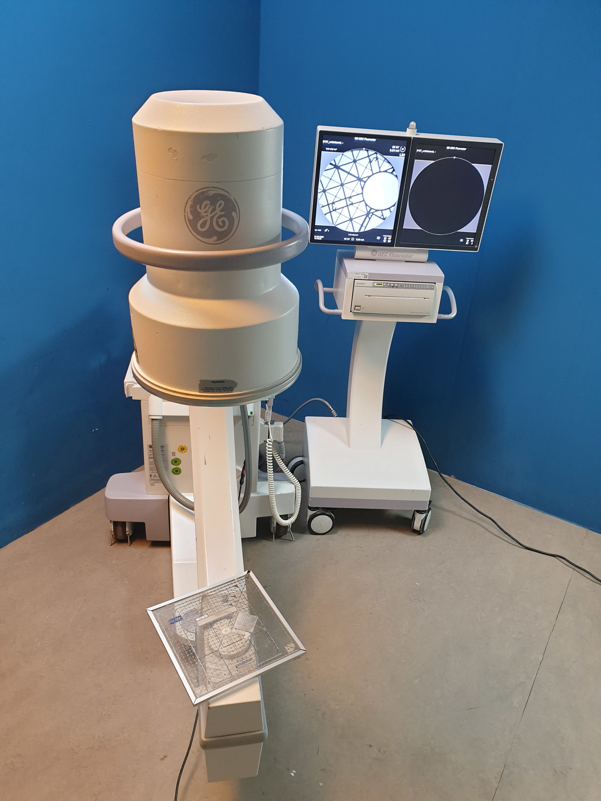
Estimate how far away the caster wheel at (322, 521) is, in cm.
277.4
